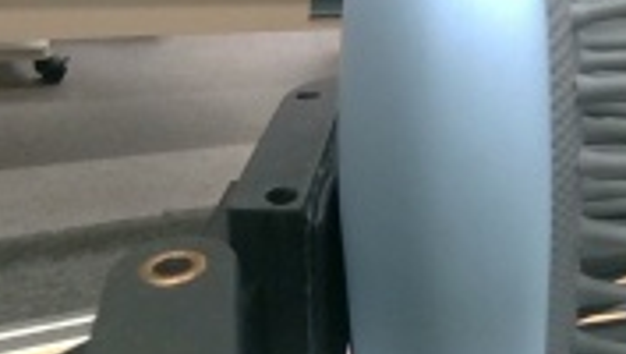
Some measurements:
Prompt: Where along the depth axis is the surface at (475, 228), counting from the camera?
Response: 0.064 m

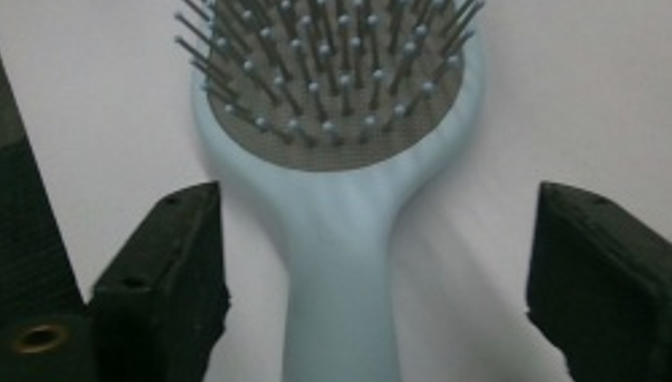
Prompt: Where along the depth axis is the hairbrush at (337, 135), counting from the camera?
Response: 0.133 m

